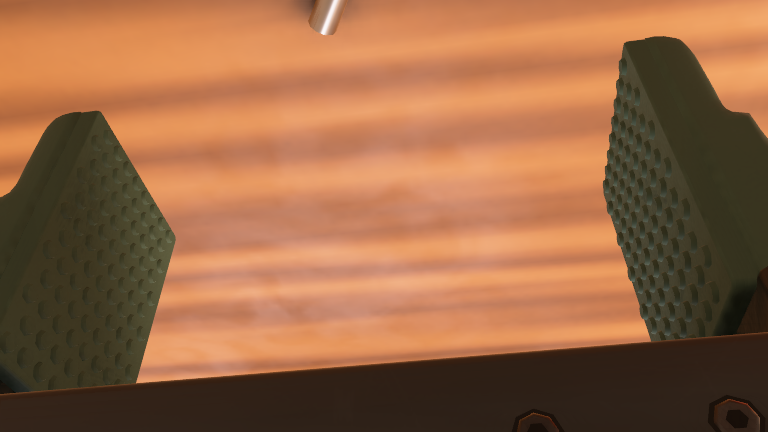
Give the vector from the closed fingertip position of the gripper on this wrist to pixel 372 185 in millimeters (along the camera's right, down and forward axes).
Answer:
(-1, 2, 97)

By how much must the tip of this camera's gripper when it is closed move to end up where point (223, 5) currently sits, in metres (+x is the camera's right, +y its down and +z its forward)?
(-0.040, -0.045, 0.047)

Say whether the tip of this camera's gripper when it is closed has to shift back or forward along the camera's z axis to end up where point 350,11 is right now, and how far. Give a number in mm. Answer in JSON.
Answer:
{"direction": "forward", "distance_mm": 48}

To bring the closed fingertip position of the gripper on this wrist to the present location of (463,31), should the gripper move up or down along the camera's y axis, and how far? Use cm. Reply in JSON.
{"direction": "up", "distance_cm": 3.9}

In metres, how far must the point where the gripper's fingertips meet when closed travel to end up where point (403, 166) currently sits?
0.091

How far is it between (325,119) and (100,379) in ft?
0.376

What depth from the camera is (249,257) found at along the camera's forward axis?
25.7 centimetres

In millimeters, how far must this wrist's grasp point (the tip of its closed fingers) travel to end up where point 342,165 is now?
91

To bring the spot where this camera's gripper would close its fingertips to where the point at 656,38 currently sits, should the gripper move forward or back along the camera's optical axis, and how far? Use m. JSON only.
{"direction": "back", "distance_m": 0.022}

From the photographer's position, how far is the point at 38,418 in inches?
2.77

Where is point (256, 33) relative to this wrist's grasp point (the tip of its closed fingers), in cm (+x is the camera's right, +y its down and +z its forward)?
(-3.3, -3.9, 5.3)

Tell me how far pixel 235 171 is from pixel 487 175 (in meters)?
0.086

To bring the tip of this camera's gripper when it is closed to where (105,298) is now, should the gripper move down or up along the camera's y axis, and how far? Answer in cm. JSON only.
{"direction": "down", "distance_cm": 2.7}

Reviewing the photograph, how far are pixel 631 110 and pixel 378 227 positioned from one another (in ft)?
0.471

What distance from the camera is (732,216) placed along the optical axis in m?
0.083

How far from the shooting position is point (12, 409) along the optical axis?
72mm

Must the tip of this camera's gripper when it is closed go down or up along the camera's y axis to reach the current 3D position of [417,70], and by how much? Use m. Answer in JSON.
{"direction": "up", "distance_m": 0.030}

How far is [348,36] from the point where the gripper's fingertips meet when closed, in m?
0.066

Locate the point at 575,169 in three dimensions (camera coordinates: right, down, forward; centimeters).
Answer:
(6.5, -1.6, 22.2)

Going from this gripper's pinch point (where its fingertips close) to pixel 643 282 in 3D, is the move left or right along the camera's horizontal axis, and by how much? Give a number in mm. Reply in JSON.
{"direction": "right", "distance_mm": 49}
